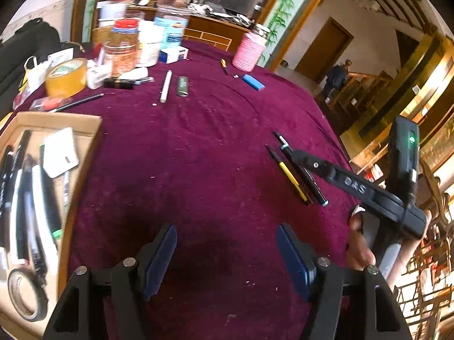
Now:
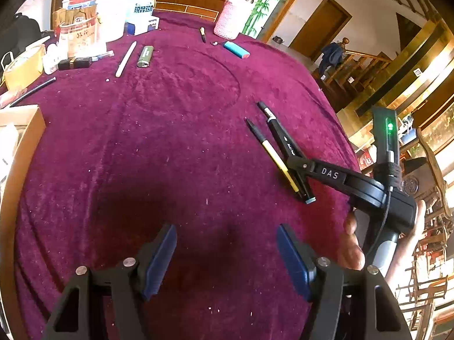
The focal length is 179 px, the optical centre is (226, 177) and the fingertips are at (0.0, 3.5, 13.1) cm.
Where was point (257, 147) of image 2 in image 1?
[275, 167]
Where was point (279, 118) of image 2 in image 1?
[291, 144]
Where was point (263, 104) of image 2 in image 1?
[278, 133]
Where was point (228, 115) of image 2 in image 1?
[253, 142]
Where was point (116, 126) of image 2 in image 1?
[170, 144]
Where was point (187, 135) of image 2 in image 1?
[225, 156]
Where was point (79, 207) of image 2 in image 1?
[142, 205]
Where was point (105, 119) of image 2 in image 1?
[159, 137]
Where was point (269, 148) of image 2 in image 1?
[284, 168]
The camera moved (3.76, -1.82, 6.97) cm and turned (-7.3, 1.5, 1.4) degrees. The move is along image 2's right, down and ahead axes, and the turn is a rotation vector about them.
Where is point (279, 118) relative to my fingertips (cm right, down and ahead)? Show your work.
In image 1: (291, 144)
Lens distortion: small
Corrected for the turn = (291, 144) rotated by (7.3, -1.5, -1.4) degrees = (287, 119)
Disparity in x = 287 - 279 = 8 px, too small to triangulate
Estimated depth: about 30.5 cm
Right of the camera: about 9.6 cm
Down from the camera: about -11.0 cm
Offset = (right, down, depth) - fingertips = (9.6, -11.0, 30.5) - (0.0, 3.5, 13.1) = (9.6, -14.5, 17.4) cm
Between the fingers? no
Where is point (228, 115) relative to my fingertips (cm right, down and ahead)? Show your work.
In image 1: (253, 142)
Lens distortion: small
Corrected for the turn = (253, 142) rotated by (7.3, -1.5, -1.4) degrees = (248, 117)
Disparity in x = 248 - 228 = 20 px
Pixels from centre = 248 - 226 = 22 px
Depth = (focal length * move right - pixels from centre * move ahead) / disparity = (179 * 3.76 - 22 * 6.97) / 20 = (673.04 - 153.34) / 20 = 519.7 / 20 = 26.0 cm
Right of the camera: about 0.4 cm
Down from the camera: about -9.4 cm
Offset = (right, down, depth) - fingertips = (0.4, -9.4, 26.0) - (0.0, 3.5, 13.1) = (0.4, -12.9, 12.9) cm
Between the fingers? no
